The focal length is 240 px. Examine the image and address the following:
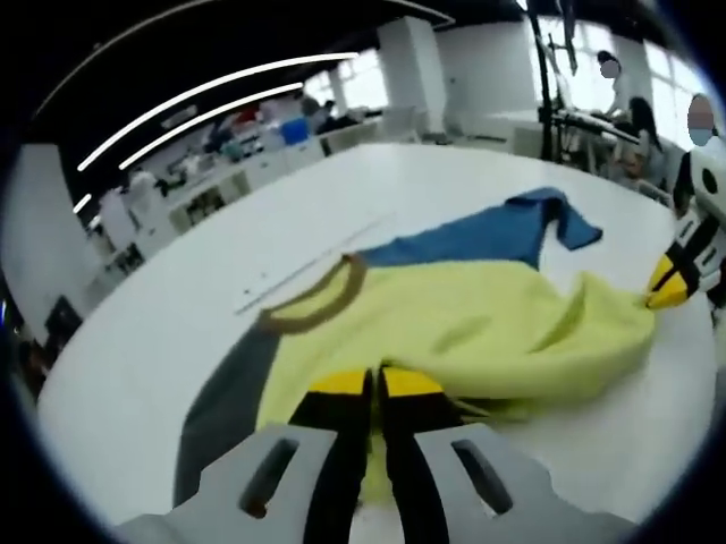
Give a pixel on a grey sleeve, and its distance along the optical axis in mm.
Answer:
[227, 397], 163 mm

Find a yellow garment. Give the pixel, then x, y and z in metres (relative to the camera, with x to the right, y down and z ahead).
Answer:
(477, 323), at (0.086, 0.046, 0.180)

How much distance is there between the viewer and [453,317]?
190mm

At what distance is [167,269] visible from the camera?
0.435m

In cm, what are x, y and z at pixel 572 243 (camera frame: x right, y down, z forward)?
(25.2, -3.1, 22.5)

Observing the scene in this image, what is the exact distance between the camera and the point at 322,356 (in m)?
0.187

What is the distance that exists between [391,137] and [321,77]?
13.857 feet

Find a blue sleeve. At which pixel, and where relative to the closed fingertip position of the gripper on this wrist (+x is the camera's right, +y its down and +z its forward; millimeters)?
(499, 232), offset (161, -93, 144)

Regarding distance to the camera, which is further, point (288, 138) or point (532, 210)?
point (288, 138)

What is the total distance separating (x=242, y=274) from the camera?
0.324 metres

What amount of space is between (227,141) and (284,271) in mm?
5787

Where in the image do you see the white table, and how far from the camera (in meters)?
[170, 329], 0.257 meters

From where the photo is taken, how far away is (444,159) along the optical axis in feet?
1.907

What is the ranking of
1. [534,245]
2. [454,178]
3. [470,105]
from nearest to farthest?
[534,245]
[454,178]
[470,105]

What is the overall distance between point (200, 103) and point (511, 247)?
633.2cm

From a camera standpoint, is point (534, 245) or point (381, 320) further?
point (534, 245)

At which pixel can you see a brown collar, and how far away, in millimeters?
[323,300], 239 millimeters

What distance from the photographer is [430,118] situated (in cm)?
329.5

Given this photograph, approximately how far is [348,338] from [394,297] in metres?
0.058

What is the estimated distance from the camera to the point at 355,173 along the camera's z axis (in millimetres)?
606

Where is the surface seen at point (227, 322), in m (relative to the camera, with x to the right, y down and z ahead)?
(-0.175, 0.067, 0.249)

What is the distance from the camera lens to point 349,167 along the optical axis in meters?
0.682
